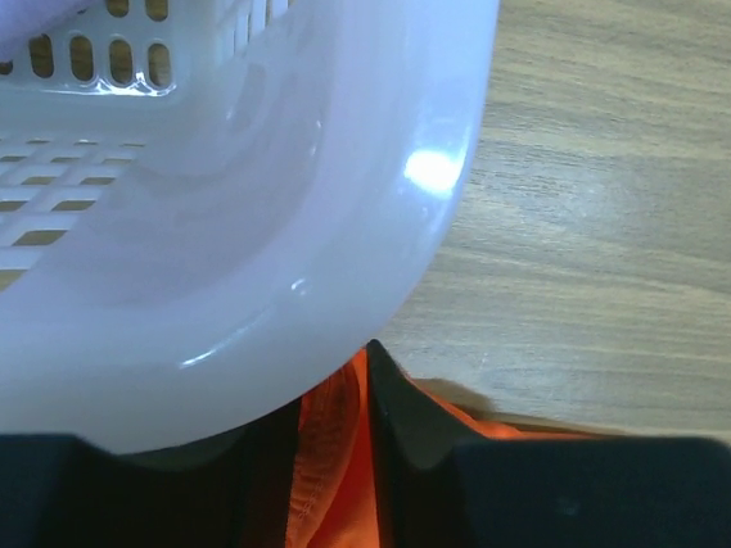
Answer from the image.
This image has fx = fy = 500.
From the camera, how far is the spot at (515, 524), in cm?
3.0 cm

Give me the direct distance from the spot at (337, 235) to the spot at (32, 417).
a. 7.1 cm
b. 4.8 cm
b

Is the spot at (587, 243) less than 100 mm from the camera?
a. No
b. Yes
a

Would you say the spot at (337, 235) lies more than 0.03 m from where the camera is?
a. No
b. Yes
b

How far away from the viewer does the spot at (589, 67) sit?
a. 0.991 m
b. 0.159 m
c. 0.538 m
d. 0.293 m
b

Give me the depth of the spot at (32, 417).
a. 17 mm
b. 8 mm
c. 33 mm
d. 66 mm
d

